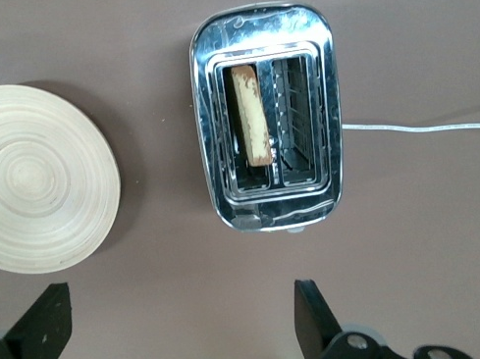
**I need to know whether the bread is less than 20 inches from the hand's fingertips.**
yes

